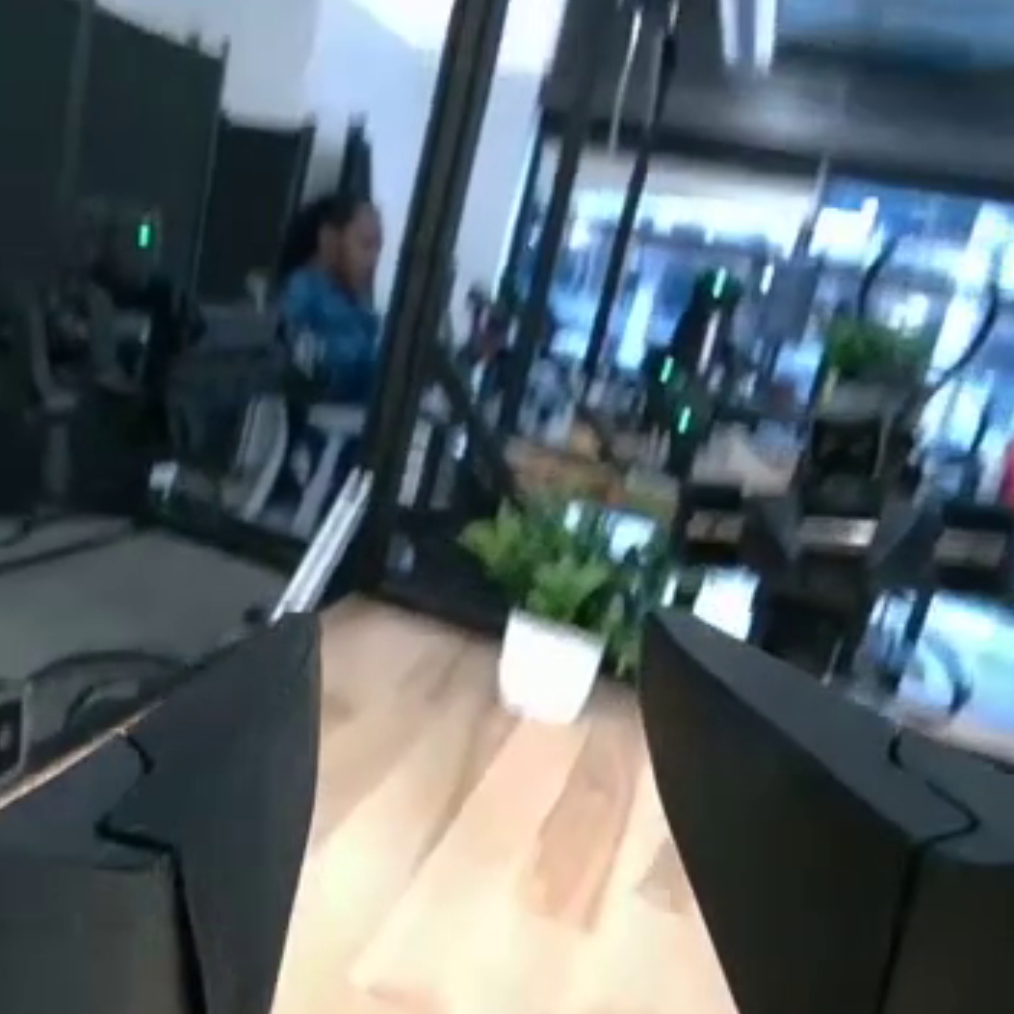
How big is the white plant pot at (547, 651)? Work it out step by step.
True size ≈ 6.3 cm
Opposite edges: (502, 657), (590, 686)
Size in the image = √((590 − 502)² + (686 − 657)²) = 93 px
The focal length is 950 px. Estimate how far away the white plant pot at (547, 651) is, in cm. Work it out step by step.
Depth = focal length × true size ÷ size in the image = 950 × 6.3 ÷ 93 = 64.4 cm
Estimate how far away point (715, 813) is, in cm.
8.7
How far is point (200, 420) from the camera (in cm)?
94.2
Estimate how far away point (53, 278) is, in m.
0.765
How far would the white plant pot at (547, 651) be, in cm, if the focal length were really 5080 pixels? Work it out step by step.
Depth = focal length × true size ÷ size in the image = 5080 × 6.3 ÷ 93 = 344.1 cm
